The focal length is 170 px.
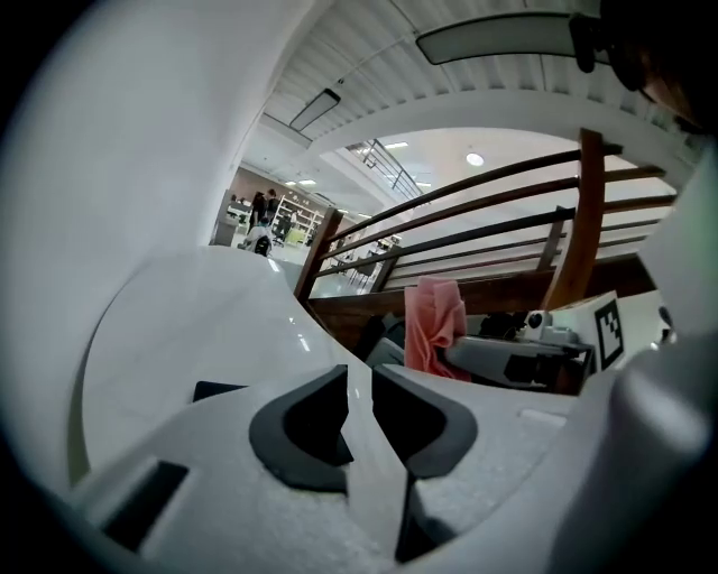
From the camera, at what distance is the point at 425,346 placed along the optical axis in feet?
0.410

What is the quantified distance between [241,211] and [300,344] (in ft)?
19.607

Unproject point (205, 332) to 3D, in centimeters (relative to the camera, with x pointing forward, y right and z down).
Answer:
(28.6, -33.0, 10.9)

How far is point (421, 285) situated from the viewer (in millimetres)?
134

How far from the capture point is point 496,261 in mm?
1764

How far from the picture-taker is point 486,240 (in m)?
1.925

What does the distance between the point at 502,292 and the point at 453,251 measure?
163.3 cm

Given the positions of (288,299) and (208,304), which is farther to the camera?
(288,299)

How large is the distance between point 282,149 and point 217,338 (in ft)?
14.945

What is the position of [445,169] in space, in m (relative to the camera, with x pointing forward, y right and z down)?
(3.895, 2.428, -3.134)

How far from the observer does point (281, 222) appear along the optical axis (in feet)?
17.174

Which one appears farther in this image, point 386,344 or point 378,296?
point 378,296

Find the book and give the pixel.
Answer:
(219, 391)

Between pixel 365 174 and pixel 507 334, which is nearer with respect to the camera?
pixel 507 334

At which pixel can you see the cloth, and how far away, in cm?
(436, 326), 12.4 cm

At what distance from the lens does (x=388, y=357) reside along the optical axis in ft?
3.353

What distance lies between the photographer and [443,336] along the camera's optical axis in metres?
0.120

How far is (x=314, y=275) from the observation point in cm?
193.4

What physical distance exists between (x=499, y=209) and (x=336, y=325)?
2.668 metres
